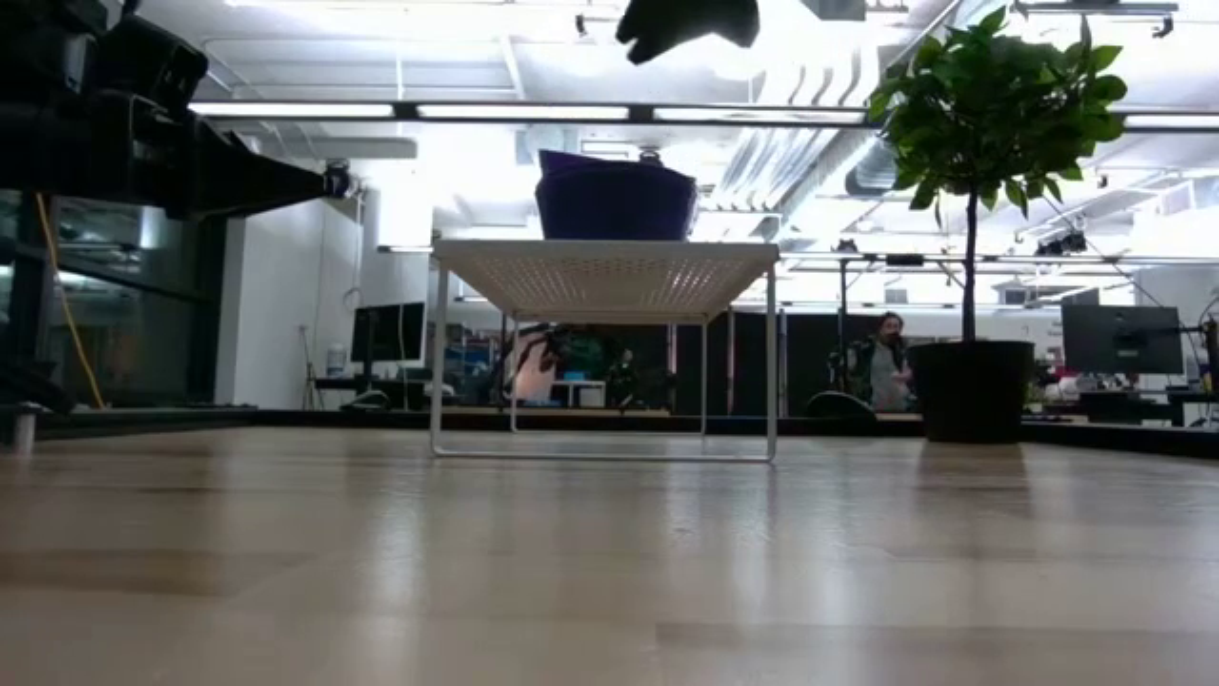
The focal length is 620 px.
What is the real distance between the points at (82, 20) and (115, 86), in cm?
14.4
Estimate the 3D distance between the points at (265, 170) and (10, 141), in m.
0.135
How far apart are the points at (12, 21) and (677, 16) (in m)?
0.420
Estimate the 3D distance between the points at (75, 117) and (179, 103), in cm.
11.4
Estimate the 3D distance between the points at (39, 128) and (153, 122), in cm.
7.2
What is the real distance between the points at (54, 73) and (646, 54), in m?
0.388
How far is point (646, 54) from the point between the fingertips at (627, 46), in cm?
1.7
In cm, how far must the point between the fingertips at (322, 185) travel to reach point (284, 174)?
2.8
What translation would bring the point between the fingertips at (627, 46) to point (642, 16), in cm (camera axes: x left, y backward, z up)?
-1.0, 2.6, 0.9
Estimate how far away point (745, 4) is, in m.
0.487
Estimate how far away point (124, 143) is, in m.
0.317
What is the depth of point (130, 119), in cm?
31.9
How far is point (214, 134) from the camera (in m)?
0.380
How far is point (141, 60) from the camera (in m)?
0.372
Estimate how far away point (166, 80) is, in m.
0.390
